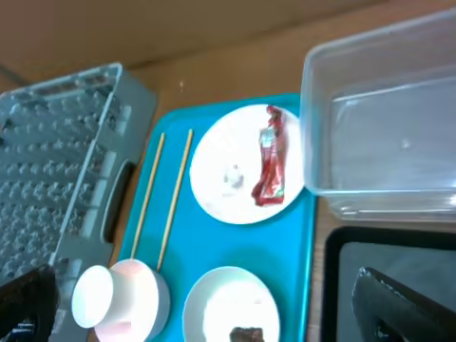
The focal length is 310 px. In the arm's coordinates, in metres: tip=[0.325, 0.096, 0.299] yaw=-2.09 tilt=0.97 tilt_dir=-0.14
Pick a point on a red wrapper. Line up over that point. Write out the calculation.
Red wrapper: pixel (269, 189)
Going straight down, the gripper lands at: (338, 307)
Error right in the picture ≈ -0.061 m
Error up in the picture ≈ 0.146 m
Picture right, in the arm's axes = (cos(yaw), sin(yaw)) = (cos(-2.09), sin(-2.09)) = (-0.496, -0.868)
Picture up, in the arm's axes = (-sin(yaw), cos(yaw)) = (0.868, -0.496)
Move = error right · picture right + error up · picture up = -0.061 · (-0.496, -0.868) + 0.146 · (0.868, -0.496) = (0.157, -0.019) m
Goal = tip + move = (0.325, 0.096) + (0.157, -0.019) = (0.482, 0.077) m
Length of the move = √(0.157² + (-0.019)²) = 0.158 m
Already lined up (within 0.02 m)? 0.158 ≥ 0.02, so no
